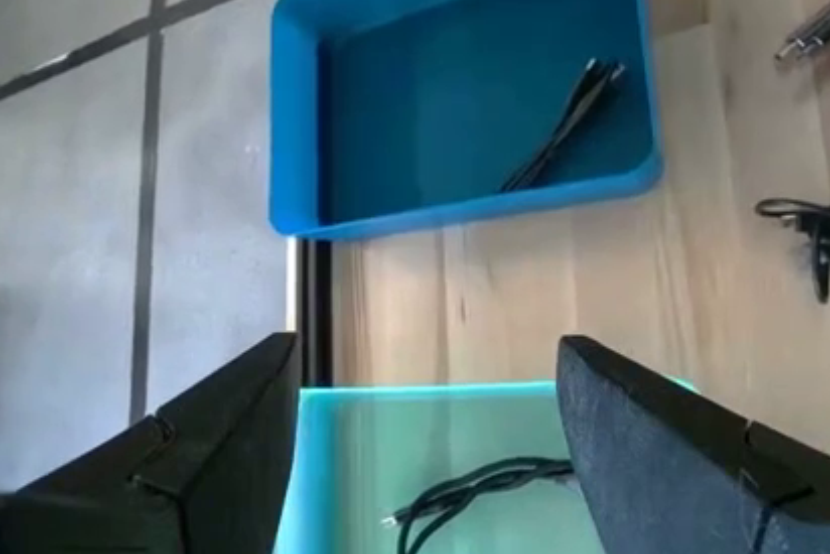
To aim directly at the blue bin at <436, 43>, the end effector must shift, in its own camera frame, up.
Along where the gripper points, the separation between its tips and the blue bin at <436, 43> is 41.1 centimeters.
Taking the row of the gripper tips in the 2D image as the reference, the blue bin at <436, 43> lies above it.
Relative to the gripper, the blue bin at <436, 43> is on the right.
